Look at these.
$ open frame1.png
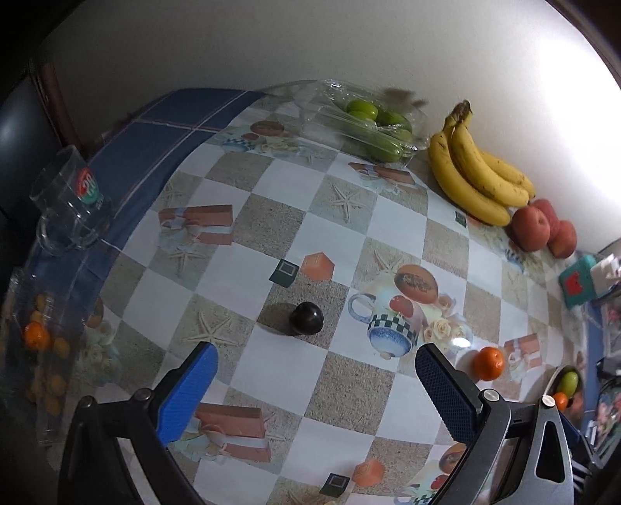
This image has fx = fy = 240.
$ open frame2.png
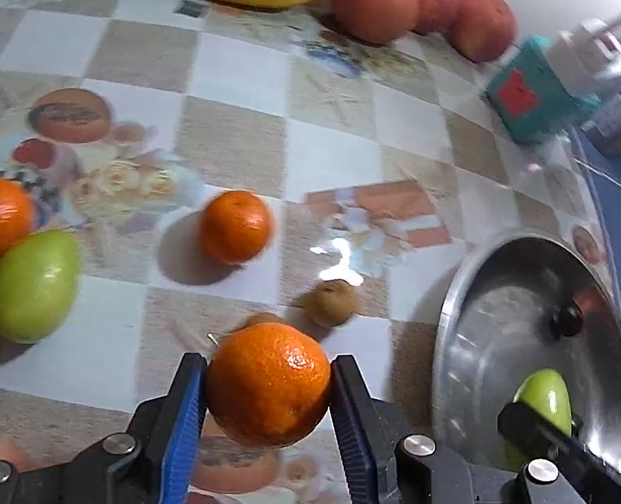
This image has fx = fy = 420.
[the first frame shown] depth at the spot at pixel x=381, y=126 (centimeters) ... 31.1
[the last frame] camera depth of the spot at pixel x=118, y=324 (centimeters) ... 17.9
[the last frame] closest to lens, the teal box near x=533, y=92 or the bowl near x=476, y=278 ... bowl
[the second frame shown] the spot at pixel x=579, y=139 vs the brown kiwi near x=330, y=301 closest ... brown kiwi near x=330, y=301
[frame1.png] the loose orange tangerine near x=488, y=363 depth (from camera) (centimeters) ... 17.8
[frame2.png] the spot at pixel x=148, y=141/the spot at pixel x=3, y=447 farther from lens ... spot at pixel x=148, y=141
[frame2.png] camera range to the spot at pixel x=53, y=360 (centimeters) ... 16.0
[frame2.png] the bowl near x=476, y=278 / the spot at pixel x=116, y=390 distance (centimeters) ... 21.1
